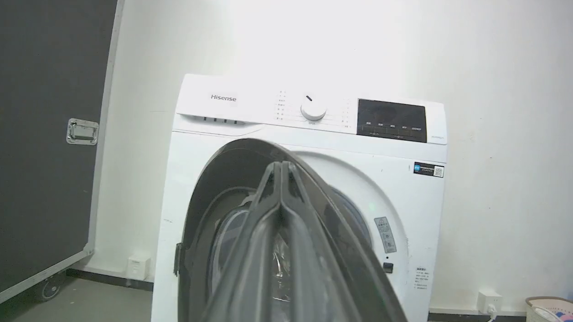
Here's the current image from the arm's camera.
In terms of depth, which comes first from the camera: the spot at pixel (82, 225) or the spot at pixel (41, 151)? -> The spot at pixel (41, 151), it seems.
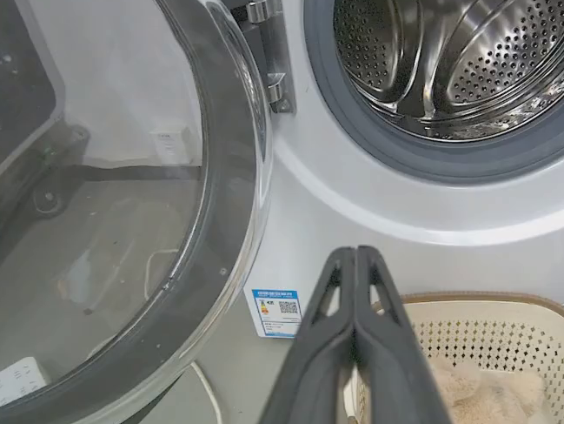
In terms of depth, which comes first from the camera: the spot at pixel (499, 194) or the spot at pixel (191, 415)? -> The spot at pixel (499, 194), it seems.
